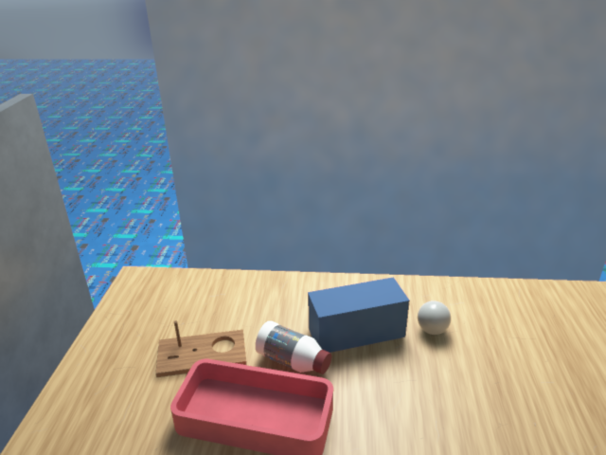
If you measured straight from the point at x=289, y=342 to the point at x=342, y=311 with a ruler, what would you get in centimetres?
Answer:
9
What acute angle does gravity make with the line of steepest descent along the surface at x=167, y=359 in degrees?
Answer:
86
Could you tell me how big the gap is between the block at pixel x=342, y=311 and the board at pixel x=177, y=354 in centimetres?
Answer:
10
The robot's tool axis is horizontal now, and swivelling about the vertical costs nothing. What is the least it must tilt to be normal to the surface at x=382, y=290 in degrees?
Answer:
90
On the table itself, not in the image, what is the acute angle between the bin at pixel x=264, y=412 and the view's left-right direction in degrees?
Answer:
13
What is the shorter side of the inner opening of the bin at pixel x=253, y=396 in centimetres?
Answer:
8
